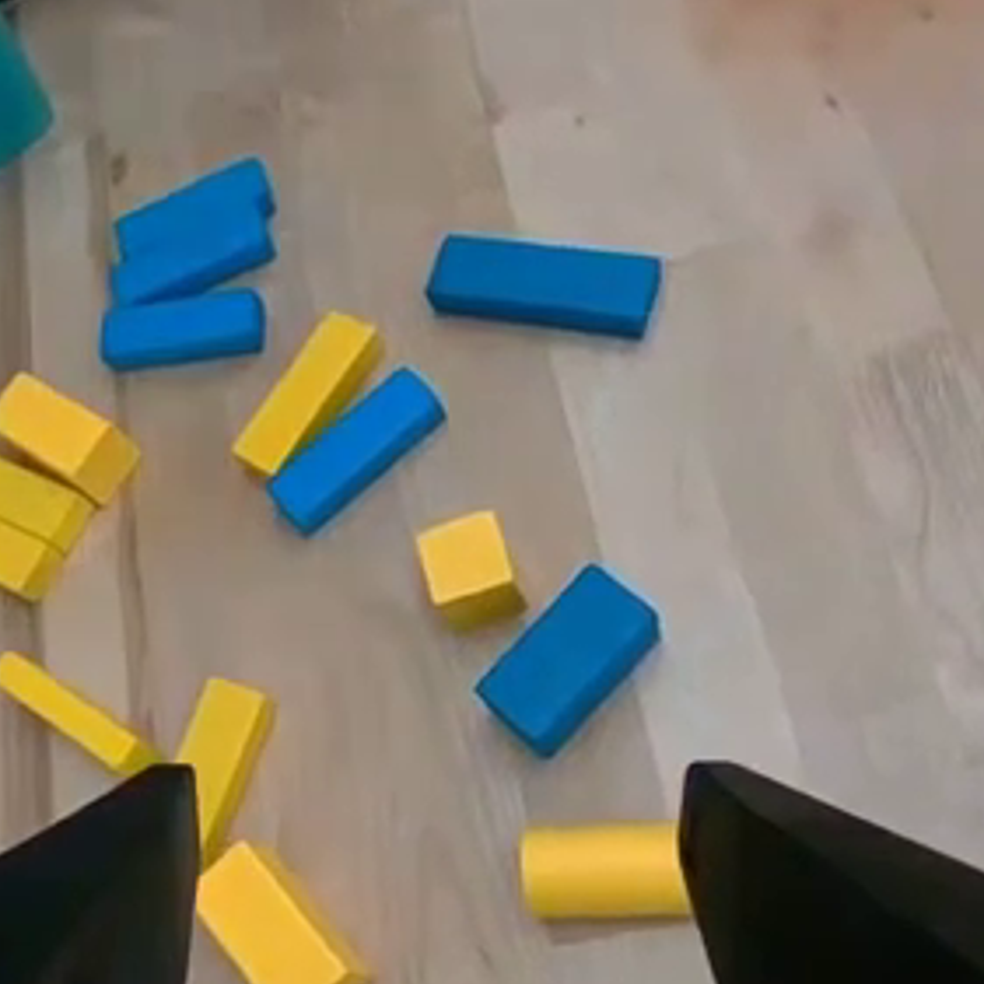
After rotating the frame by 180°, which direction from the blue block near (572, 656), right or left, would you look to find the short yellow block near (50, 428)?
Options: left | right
right
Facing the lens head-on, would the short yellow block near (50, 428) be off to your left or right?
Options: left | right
right
